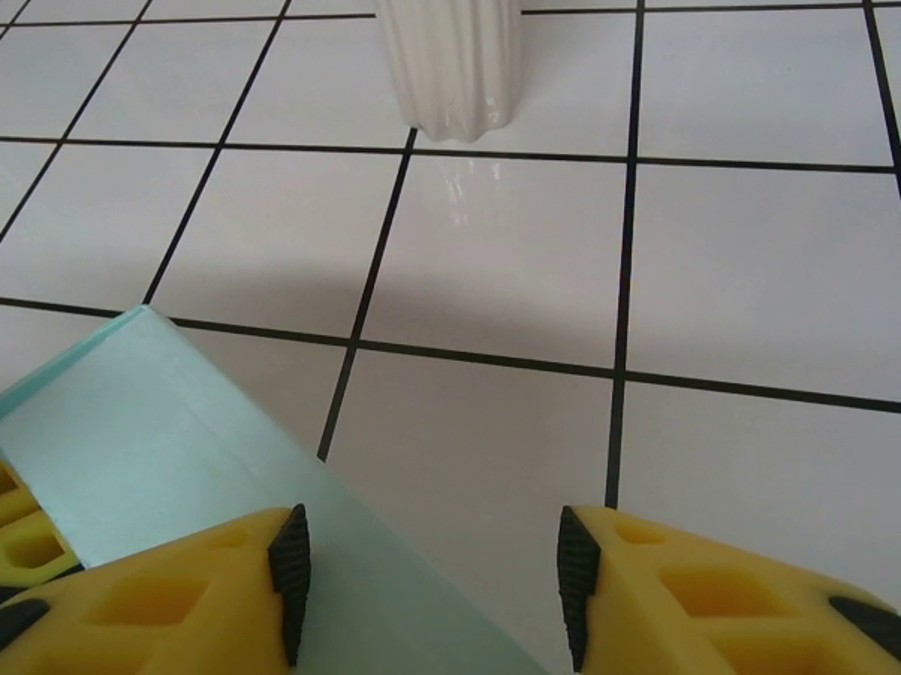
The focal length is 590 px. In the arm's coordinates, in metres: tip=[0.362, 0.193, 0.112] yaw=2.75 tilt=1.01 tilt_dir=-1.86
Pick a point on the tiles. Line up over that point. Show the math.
Tiles: pixel (752, 271)
Where the gripper would land: (490, 605)
Offset right in the image ≈ 0.105 m
Offset up in the image ≈ 0.109 m
Image right, in the arm's axes = (cos(yaw), sin(yaw)) = (cos(2.75), sin(2.75)) = (-0.924, 0.382)
Image up, in the arm's axes = (-sin(yaw), cos(yaw)) = (-0.382, -0.924)
Move = offset right × image right + offset up × image up = 0.105 × (-0.924, 0.382) + 0.109 × (-0.382, -0.924) = (-0.139, -0.061) m
New position = tip + move = (0.362, 0.193) + (-0.139, -0.061) = (0.223, 0.132) m
Length of the move = √((-0.139)² + (-0.061)²) = 0.152 m
Lined up already (within 0.02 m)? 0.152 ≥ 0.02, so no
